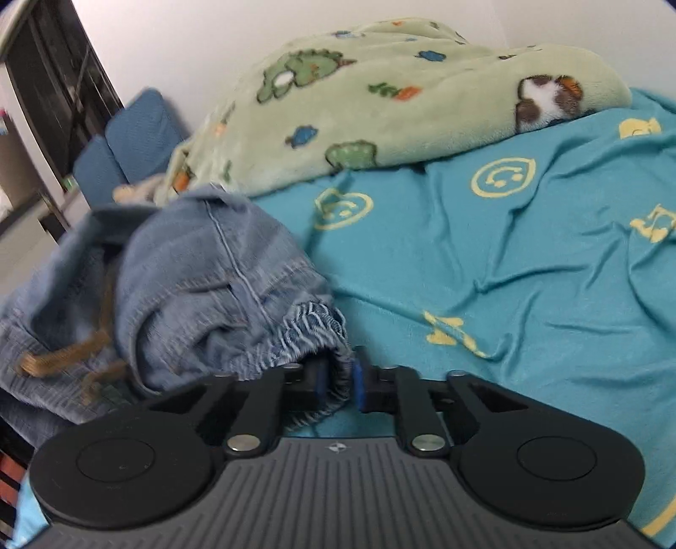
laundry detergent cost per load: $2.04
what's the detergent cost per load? $2.04
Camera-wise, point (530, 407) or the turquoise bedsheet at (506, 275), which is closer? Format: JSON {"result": "point (530, 407)"}
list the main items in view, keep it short denim garment, patterned blanket, bedsheet, black gripper, blue cushions
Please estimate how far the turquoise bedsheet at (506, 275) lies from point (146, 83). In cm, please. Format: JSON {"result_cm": 137.5}
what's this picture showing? A black robot gripper is at a crumpled denim garment on a bed, with a pale green animal-print blanket behind it.
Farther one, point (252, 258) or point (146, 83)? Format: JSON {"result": "point (146, 83)"}
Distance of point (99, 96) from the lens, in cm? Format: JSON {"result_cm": 100.1}
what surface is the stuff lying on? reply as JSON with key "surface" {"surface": "bed with a teal sheet"}
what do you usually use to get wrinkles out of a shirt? an iron
